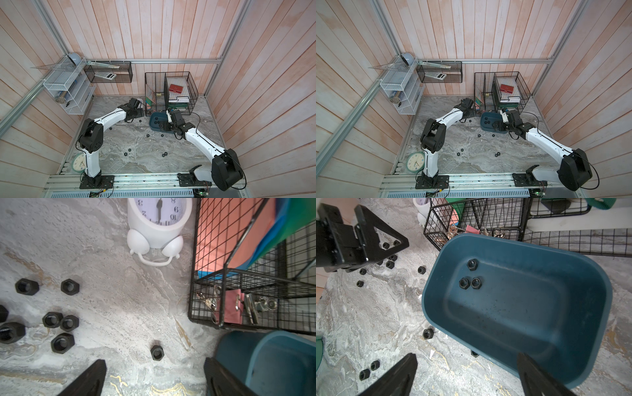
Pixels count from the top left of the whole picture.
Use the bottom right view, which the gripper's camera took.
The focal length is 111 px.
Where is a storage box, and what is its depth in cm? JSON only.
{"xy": [521, 309], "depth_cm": 20.8}
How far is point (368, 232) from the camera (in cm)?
15.0
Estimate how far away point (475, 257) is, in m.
0.247
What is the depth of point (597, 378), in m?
0.161
